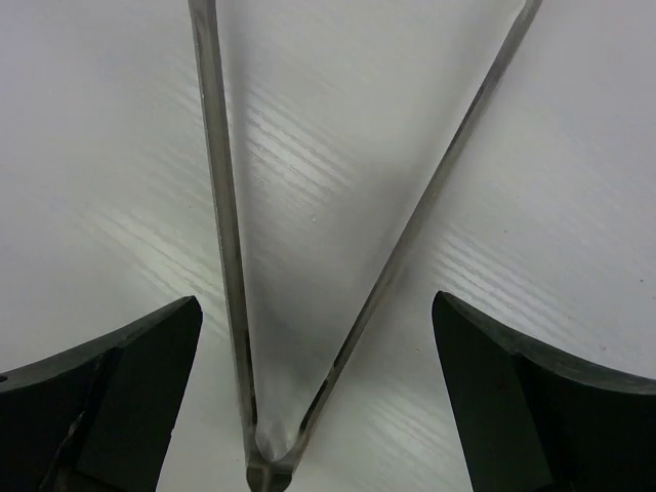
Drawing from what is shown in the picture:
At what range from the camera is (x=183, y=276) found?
6.97 inches

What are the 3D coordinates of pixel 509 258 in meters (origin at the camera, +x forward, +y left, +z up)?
(0.165, -0.074, -0.004)

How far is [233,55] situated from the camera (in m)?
0.163

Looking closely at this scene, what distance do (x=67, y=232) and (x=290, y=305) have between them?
105 mm

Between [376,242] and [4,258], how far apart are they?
16.9 centimetres

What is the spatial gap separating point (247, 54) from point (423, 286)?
0.119 meters

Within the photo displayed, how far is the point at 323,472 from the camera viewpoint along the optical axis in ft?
0.603

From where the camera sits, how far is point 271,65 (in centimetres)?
16.3

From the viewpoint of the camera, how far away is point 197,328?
0.146m

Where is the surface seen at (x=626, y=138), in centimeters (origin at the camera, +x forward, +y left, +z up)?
(15.6, -11.6, 4.3)

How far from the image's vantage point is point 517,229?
6.44 inches

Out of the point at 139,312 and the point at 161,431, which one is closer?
the point at 161,431

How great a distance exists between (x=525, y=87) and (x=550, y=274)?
0.246ft

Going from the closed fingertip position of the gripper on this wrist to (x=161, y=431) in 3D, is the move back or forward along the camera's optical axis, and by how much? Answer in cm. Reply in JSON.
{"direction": "back", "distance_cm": 3.5}

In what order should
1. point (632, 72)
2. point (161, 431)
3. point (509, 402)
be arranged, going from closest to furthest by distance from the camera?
point (509, 402)
point (161, 431)
point (632, 72)

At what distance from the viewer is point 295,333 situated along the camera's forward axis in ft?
0.578

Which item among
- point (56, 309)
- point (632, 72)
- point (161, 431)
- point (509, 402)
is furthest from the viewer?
point (56, 309)

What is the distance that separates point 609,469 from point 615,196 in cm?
13.4

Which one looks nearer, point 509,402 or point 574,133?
point 509,402

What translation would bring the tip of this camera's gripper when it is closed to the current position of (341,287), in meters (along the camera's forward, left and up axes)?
(0.023, -0.010, 0.003)

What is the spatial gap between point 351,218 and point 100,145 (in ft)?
0.367

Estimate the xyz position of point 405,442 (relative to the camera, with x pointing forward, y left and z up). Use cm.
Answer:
(17.9, -3.4, -8.6)

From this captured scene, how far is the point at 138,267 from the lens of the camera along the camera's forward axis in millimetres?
178

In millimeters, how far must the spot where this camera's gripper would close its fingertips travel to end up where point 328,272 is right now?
25

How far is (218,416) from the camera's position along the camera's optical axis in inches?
7.25

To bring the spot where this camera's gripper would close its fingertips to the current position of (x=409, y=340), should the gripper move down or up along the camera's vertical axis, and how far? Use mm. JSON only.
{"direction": "down", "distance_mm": 20}

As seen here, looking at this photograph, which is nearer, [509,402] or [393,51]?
[509,402]
